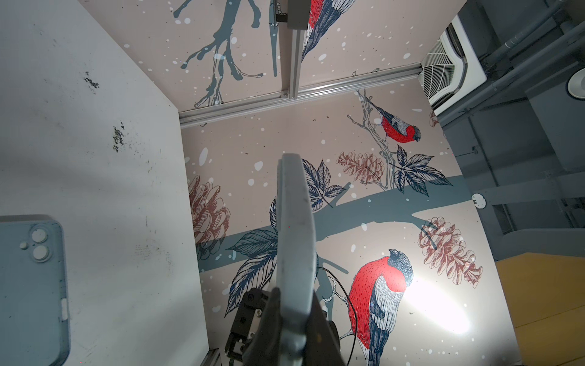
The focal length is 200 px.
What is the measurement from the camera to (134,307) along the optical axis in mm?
346

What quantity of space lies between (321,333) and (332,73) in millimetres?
821

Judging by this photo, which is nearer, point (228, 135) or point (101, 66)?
point (101, 66)

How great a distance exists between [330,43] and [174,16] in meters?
0.42

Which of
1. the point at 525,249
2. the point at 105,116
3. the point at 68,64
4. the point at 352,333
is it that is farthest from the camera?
the point at 525,249

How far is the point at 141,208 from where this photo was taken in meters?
0.42

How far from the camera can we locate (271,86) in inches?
29.23

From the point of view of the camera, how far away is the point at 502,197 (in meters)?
1.87

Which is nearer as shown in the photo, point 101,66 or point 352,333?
point 101,66

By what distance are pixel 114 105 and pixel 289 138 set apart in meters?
0.50

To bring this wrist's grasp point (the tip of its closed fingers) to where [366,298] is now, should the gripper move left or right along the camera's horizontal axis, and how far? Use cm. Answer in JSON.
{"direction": "right", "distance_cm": 24.4}

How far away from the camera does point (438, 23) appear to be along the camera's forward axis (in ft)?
2.19

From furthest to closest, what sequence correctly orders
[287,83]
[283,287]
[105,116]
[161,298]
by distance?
1. [287,83]
2. [161,298]
3. [105,116]
4. [283,287]

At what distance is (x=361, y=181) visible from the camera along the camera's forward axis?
731 millimetres

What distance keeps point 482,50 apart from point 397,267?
7.289 feet

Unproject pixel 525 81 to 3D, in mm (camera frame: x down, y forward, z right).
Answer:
(-722, 1633, 1865)

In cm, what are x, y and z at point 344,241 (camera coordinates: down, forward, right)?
(19.5, 69.0, 17.9)

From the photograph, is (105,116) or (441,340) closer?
(105,116)

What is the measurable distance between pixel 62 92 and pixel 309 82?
0.66 meters

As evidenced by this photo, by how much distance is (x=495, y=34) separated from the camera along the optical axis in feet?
5.87

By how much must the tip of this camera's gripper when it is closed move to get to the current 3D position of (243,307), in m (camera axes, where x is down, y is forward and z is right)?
(0.099, 0.160, -0.059)

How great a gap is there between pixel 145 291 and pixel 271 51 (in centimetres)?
62.8

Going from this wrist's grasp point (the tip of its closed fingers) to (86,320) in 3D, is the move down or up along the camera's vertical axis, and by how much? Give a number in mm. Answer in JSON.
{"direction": "down", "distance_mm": 121}

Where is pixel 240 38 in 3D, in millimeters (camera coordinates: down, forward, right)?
(-346, 541, -134)

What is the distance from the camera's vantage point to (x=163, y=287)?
16.95 inches

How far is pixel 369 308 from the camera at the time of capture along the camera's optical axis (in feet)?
2.16

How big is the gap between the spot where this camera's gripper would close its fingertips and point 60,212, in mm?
338
